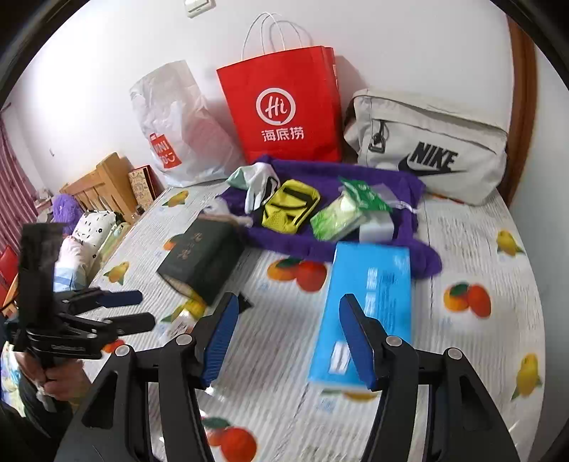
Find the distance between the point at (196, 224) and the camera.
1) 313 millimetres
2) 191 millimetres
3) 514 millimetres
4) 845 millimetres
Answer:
1
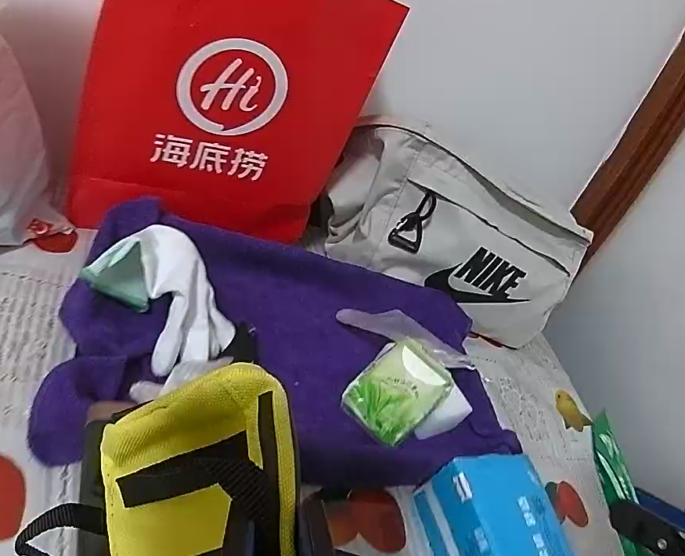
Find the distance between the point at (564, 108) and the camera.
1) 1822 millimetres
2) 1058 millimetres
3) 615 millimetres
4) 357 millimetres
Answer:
3
